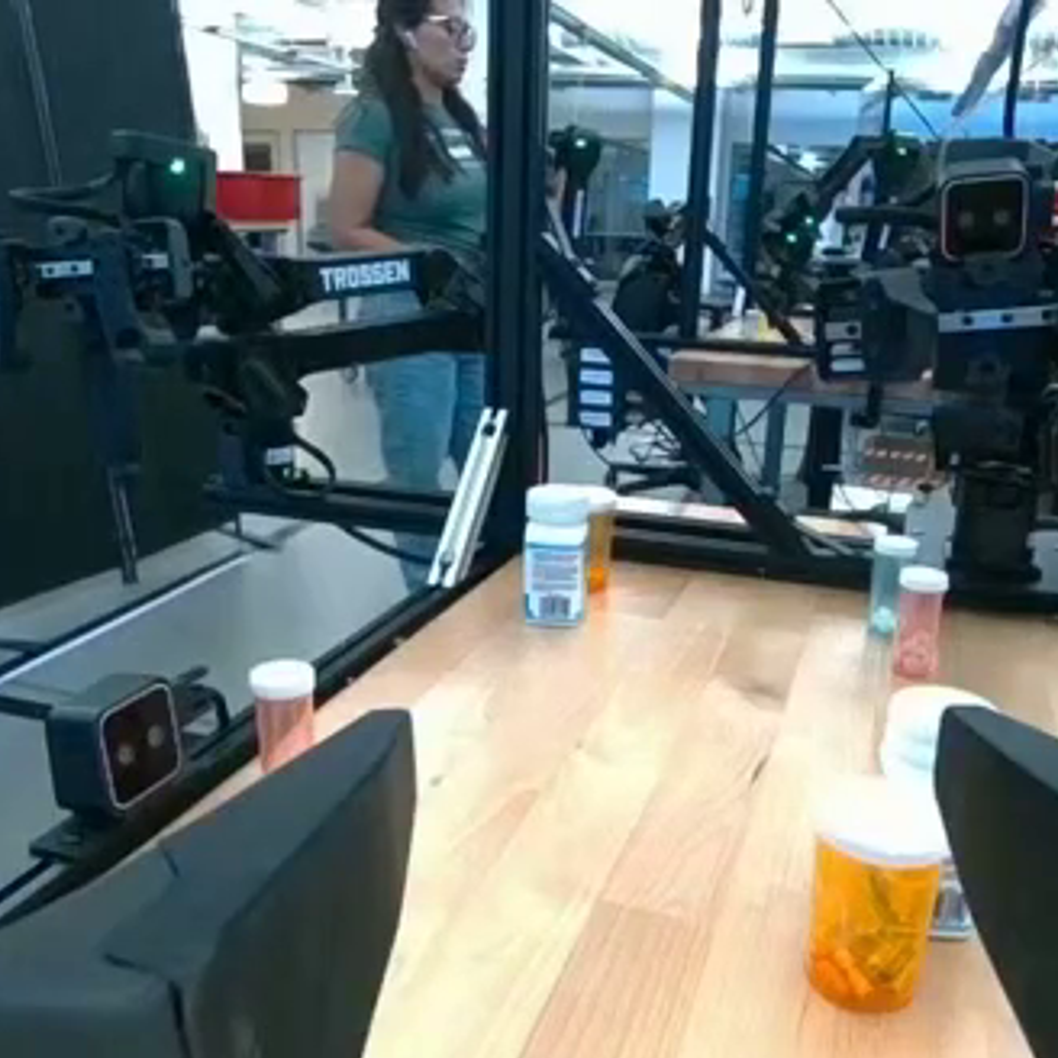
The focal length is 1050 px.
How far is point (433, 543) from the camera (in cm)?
86.0
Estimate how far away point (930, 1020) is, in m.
0.345
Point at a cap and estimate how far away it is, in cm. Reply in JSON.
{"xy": [285, 678], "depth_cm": 44.0}
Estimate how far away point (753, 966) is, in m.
0.368
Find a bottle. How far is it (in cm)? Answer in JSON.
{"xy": [556, 501], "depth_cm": 65.5}
